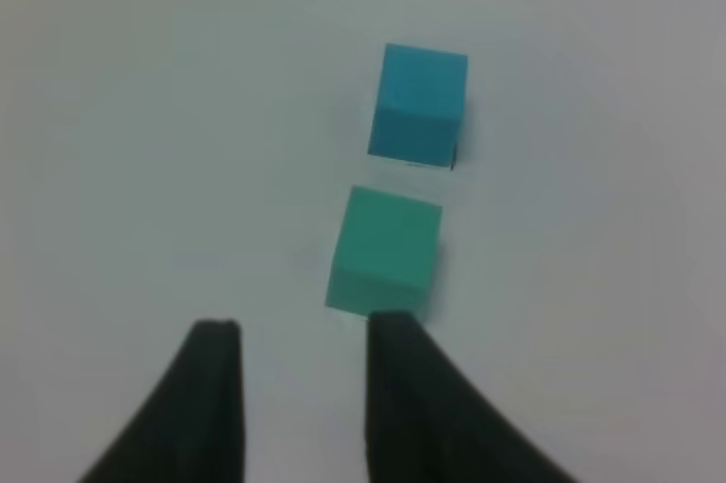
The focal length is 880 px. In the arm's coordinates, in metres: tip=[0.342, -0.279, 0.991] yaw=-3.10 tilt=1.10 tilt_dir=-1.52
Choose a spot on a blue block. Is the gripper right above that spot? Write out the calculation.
Blue block: pixel (423, 82)
Going straight down, the gripper lands: below the picture
Offset right in the picture ≈ 0.073 m
Offset up in the picture ≈ 0.220 m
Picture right, in the arm's axes = (cos(yaw), sin(yaw)) = (cos(-3.10), sin(-3.10)) = (-0.999, -0.042)
Picture up, in the arm's axes = (-sin(yaw), cos(yaw)) = (0.042, -0.999)
Move = offset right · picture right + offset up · picture up = 0.073 · (-0.999, -0.042) + 0.220 · (0.042, -0.999) = (-0.064, -0.223) m
Goal = tip + move = (0.342, -0.279) + (-0.064, -0.223) = (0.278, -0.502) m
Length of the move = √((-0.064)² + (-0.223)²) = 0.232 m
Lined up (within 0.02 m)? 0.232 ≥ 0.02, so no
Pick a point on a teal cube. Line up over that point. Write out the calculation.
Teal cube: pixel (384, 263)
Going straight down, the gripper lands: below the picture
Offset right in the picture ≈ 0.047 m
Offset up in the picture ≈ 0.130 m
Picture right, in the arm's axes = (cos(yaw), sin(yaw)) = (cos(-3.10), sin(-3.10)) = (-0.999, -0.042)
Picture up, in the arm's axes = (-sin(yaw), cos(yaw)) = (0.042, -0.999)
Move = offset right · picture right + offset up · picture up = 0.047 · (-0.999, -0.042) + 0.130 · (0.042, -0.999) = (-0.041, -0.132) m
Goal = tip + move = (0.342, -0.279) + (-0.041, -0.132) = (0.301, -0.411) m
Length of the move = √((-0.041)² + (-0.132)²) = 0.138 m
Lined up before moving (within 0.02 m)? 0.138 ≥ 0.02, so no
